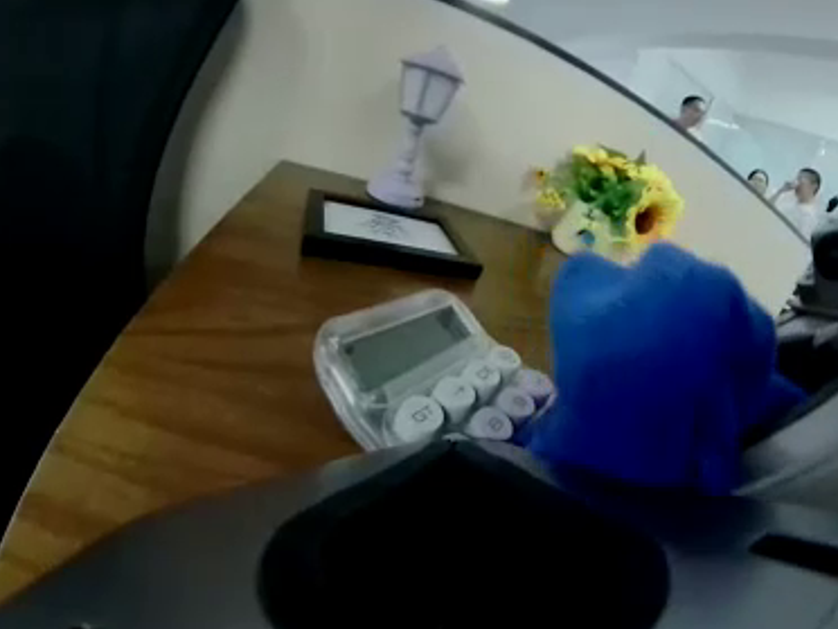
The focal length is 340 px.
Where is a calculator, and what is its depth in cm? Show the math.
Pixel: (408, 370)
Edge pixels: (319, 374), (522, 362)
Apparent size = √((522 - 319)² + (374 - 362)²) = 203 px
Real size ≈ 8.7 cm
Depth = focal length · real size / apparent size = 340 · 8.7 / 203 = 14.6 cm
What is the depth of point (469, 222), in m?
0.47
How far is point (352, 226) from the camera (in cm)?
28.9
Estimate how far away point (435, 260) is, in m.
0.29
